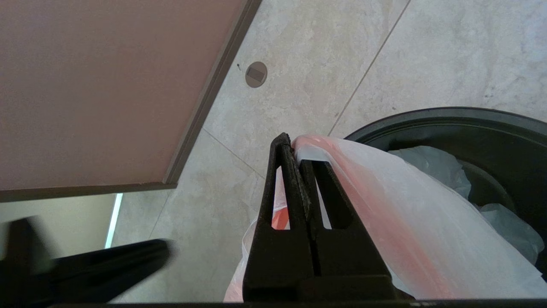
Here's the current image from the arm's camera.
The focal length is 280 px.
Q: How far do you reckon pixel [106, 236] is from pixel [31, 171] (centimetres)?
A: 51.9 cm.
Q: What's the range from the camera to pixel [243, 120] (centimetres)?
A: 63.1 cm.
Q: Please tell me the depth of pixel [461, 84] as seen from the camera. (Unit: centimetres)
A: 41.1 cm.
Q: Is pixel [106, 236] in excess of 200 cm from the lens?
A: No.
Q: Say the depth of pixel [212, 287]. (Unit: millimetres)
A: 653 mm.
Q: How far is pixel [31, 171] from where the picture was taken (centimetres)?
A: 48.4 cm.
